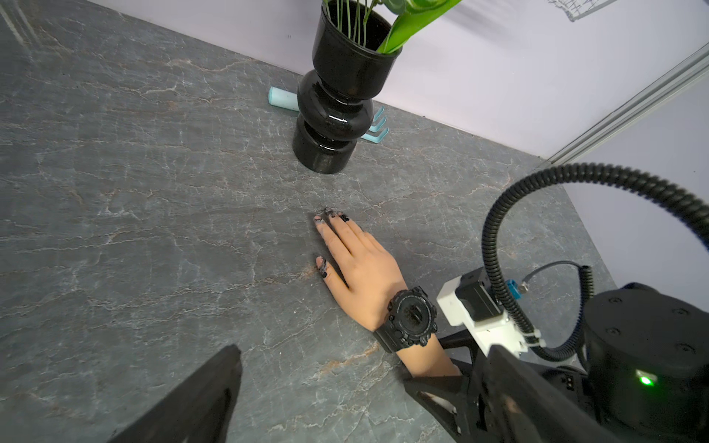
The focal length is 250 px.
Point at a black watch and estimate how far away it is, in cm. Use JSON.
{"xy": [407, 329], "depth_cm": 24.7}
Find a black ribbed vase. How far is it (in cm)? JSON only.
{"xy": [338, 88], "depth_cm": 27.6}
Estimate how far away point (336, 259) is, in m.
0.299
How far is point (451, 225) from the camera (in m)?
0.438
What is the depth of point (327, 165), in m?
0.370
